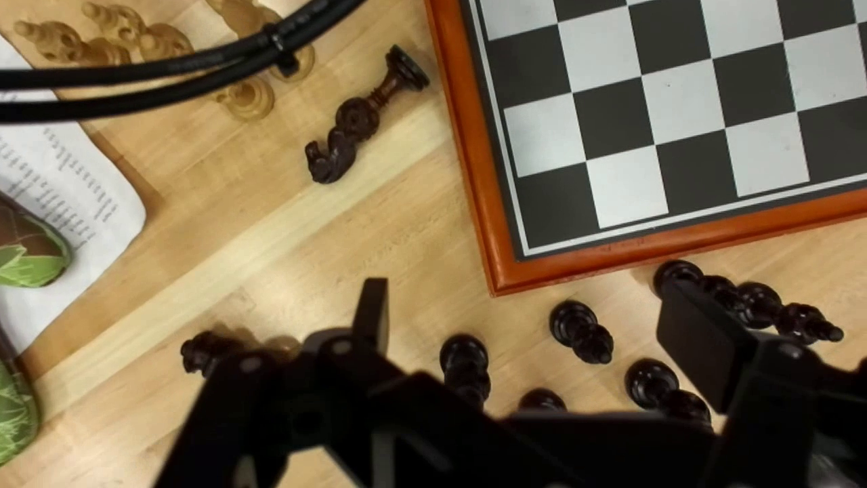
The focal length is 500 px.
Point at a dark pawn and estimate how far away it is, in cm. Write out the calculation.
Location: (456, 375)
Edges: (443, 374), (486, 370)
Size in pixels = √((486 − 443)² + (374 − 370)²) = 43 px
True size ≈ 2.3 cm
Distance from the camera = focal length × true size ÷ size in pixels = 500 × 2.3 ÷ 43 = 26.7 cm
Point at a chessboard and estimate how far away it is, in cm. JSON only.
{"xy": [660, 116], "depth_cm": 28.1}
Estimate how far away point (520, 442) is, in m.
0.077
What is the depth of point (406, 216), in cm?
31.2
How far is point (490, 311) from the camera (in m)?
0.315
